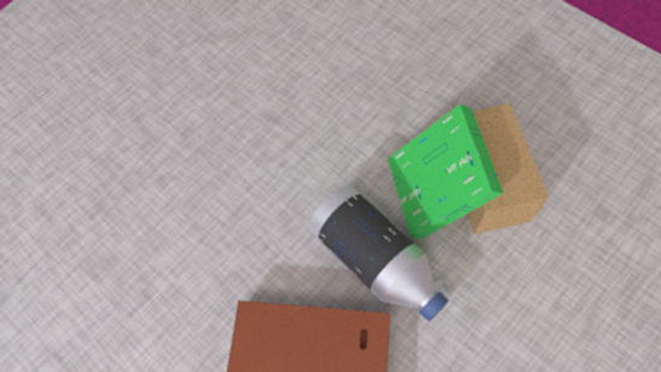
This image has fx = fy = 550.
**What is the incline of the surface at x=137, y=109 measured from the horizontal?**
0°

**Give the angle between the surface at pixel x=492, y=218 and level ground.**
90°

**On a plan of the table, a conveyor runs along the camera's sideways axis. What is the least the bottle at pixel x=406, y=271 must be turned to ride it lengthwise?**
47°

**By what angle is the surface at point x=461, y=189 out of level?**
49°

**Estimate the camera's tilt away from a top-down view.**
26°

